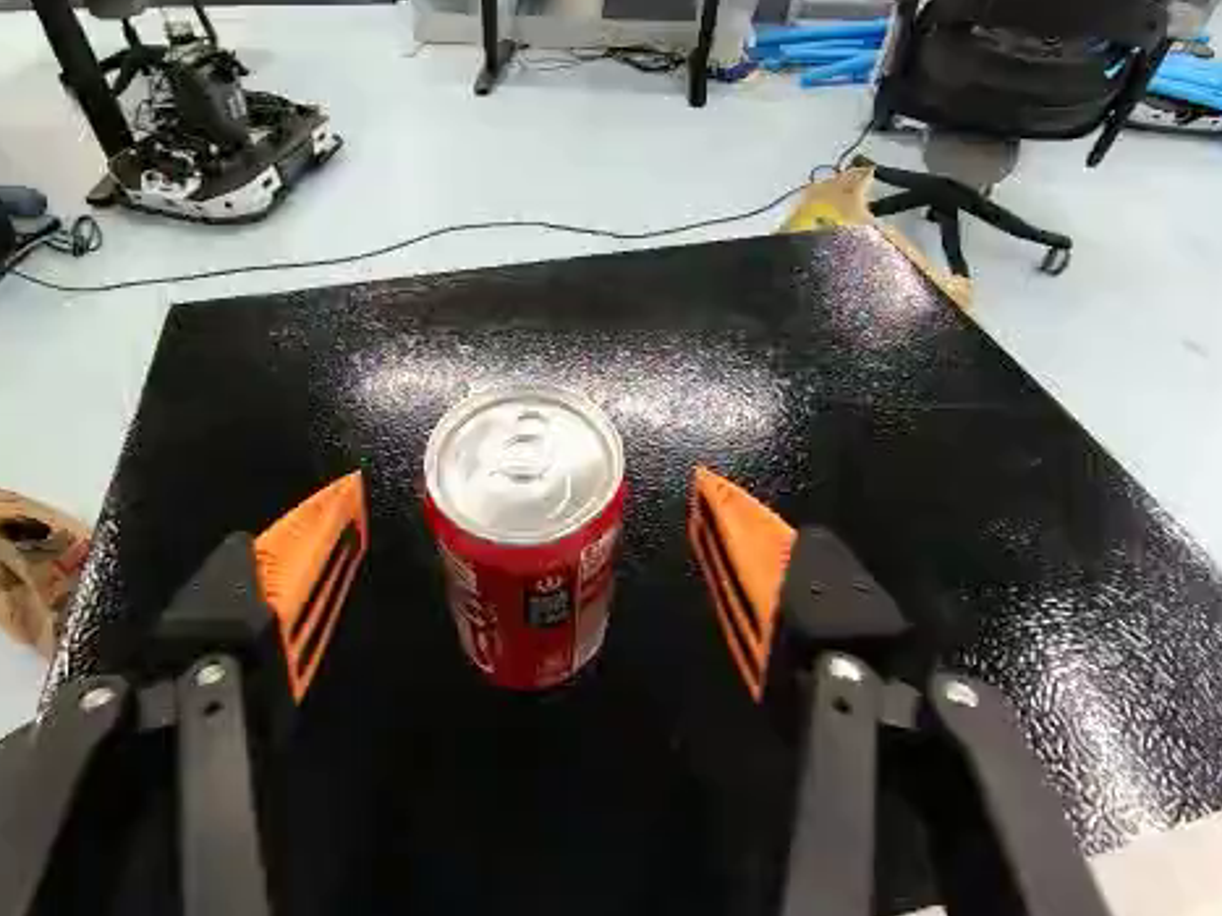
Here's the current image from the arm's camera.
(1) How wide do my fingers need to spread to hold the can? (Unit: inches)
Solution: 1.9
(2) quick check: the brown paper bag @ (17, 548) or the can closer to cam?
Solution: can
